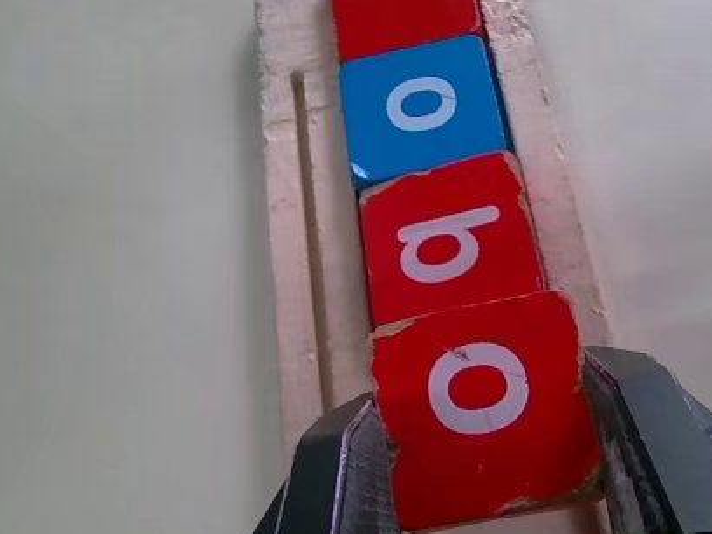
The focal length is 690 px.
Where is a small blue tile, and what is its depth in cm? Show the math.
Pixel: (421, 107)
Edge pixels: (346, 127), (494, 92)
Span in pixels = sqrt((494 - 346)**2 + (127 - 92)**2) = 152 px
Actual span ~ 3.0 cm
Distance from the camera = focal length * actual span / span in pixels = 690 * 3.0 / 152 = 13.6 cm
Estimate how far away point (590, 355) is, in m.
0.096
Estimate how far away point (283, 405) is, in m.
0.123
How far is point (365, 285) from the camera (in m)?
0.130
